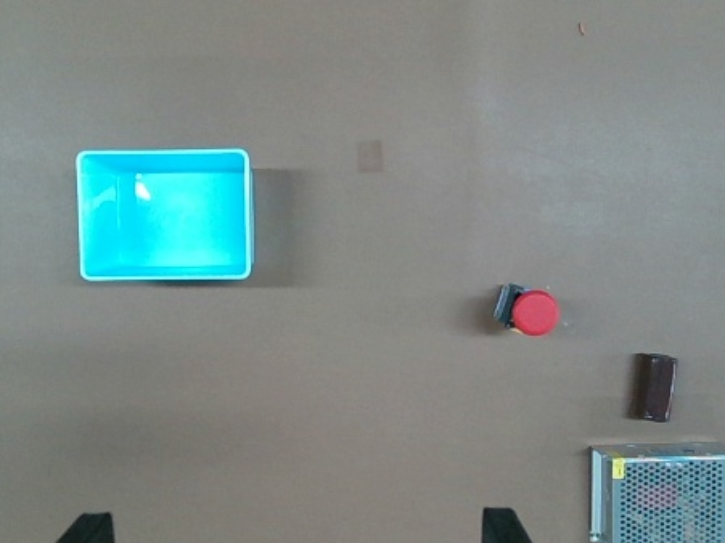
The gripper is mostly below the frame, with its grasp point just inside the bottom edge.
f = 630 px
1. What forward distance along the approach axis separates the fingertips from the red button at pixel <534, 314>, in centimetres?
36.8 cm
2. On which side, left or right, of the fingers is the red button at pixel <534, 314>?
right
